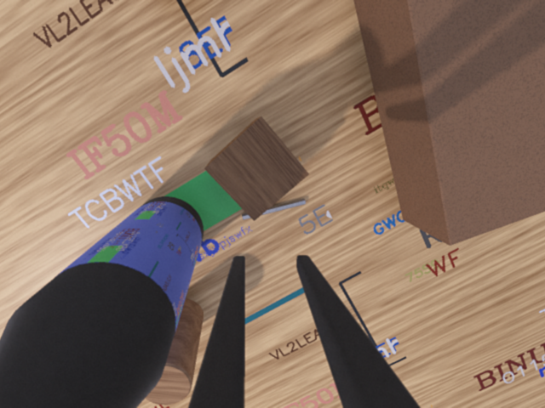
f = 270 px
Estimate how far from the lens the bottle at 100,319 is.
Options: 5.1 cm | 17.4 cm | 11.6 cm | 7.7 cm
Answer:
7.7 cm
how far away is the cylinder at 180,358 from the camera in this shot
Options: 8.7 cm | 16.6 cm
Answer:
16.6 cm
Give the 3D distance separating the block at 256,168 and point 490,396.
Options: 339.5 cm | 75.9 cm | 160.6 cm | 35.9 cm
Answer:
35.9 cm
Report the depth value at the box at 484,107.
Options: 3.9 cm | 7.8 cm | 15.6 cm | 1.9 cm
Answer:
15.6 cm
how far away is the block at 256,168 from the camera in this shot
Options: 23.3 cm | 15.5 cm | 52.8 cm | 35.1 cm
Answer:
15.5 cm
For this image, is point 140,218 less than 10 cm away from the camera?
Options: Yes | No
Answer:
No
